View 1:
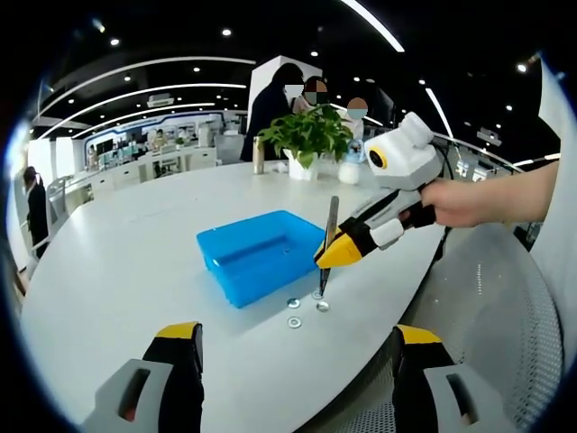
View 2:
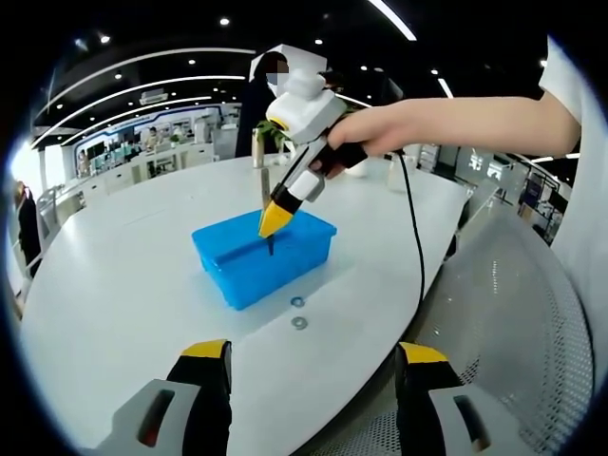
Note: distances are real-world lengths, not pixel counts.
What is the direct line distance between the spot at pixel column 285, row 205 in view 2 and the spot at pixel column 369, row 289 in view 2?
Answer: 15.4 centimetres
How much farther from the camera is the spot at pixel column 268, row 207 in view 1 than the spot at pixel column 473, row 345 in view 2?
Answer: 36.1 centimetres
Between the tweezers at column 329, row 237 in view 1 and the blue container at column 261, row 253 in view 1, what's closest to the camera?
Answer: The tweezers
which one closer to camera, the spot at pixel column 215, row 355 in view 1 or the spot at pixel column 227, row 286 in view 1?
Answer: The spot at pixel column 215, row 355 in view 1
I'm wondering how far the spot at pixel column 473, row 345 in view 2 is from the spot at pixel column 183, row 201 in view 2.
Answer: 67.4 centimetres
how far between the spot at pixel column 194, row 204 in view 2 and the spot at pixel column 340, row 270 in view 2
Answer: 42.1 centimetres
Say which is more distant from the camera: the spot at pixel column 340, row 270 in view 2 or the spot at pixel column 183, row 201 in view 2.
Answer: The spot at pixel column 183, row 201 in view 2
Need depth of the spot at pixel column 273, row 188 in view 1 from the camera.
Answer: 65.5 centimetres
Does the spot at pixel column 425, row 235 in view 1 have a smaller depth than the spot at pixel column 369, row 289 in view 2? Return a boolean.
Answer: False
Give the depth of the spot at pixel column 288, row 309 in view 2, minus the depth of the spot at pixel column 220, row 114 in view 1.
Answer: -362.0 centimetres
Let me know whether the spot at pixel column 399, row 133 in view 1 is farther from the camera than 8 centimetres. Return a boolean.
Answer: True
